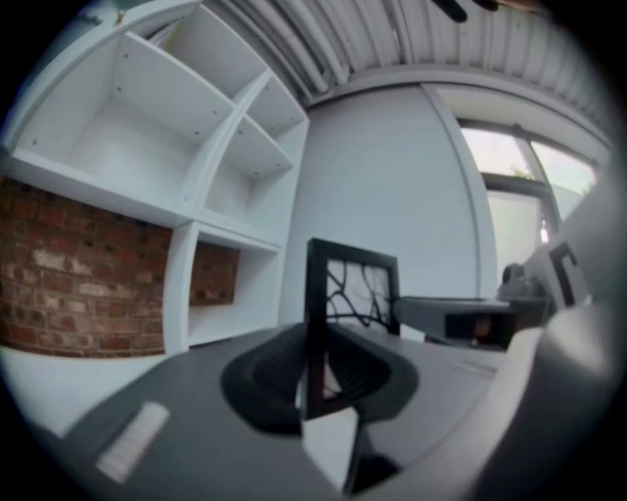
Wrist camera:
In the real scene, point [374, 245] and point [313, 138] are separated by 38.9 in, point to point.
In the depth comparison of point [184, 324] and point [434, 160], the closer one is point [184, 324].
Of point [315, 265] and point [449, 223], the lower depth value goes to point [315, 265].
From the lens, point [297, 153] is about 21.5 in away.
